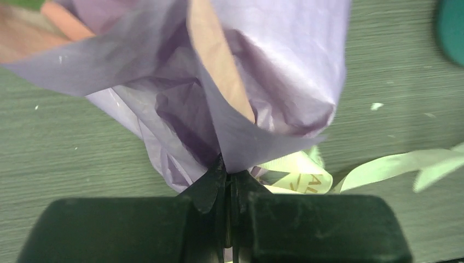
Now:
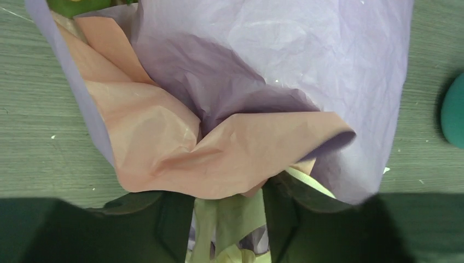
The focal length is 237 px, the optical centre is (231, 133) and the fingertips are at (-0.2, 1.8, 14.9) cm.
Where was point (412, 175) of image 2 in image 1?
[415, 108]
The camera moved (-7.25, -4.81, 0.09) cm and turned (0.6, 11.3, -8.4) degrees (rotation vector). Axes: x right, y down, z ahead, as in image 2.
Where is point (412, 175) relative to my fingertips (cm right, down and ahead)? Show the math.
Match in image 1: (415, 108)
Lens distortion: small
Without the rotation = (415, 108) rotated by (-0.6, -11.3, 8.4) degrees = (351, 134)
Disparity in x = 351 - 412 = -61 px
Pixels from centre = 351 - 231 = 120 px
Depth = (focal length * move right - pixels from centre * move ahead) / disparity = (237 * (-7.25) - 120 * 0.09) / (-61) = (-1718.25 - 10.8) / (-61) = -1729.05 / (-61) = 28.3 cm
Right of the camera ≈ 21.8 cm
Down from the camera ≈ 5.1 cm
Offset = (right, down, depth) - fingertips = (21.8, 5.1, 28.3) - (-0.2, 1.8, 14.9) = (22.0, 3.3, 13.4) cm
Between the fingers? no
